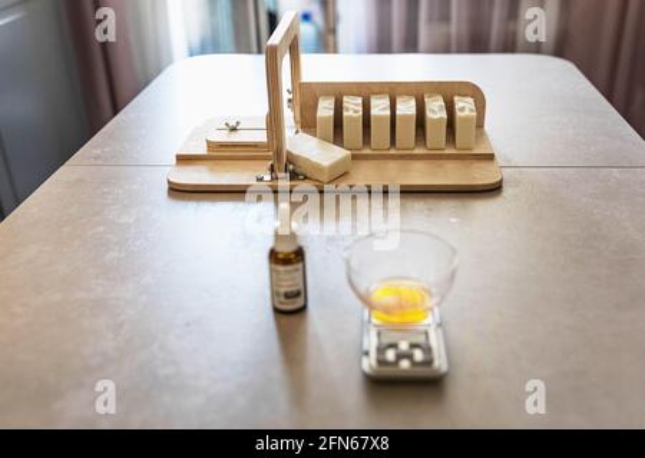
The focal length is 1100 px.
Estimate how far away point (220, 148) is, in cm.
132.5
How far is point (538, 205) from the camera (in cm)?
120.4
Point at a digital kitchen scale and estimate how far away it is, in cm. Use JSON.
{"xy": [404, 349], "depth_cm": 95.1}
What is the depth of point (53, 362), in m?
0.977
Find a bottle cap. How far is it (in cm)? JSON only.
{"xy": [285, 231], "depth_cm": 97.1}
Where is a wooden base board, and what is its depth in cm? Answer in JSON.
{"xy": [357, 176], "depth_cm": 126.3}
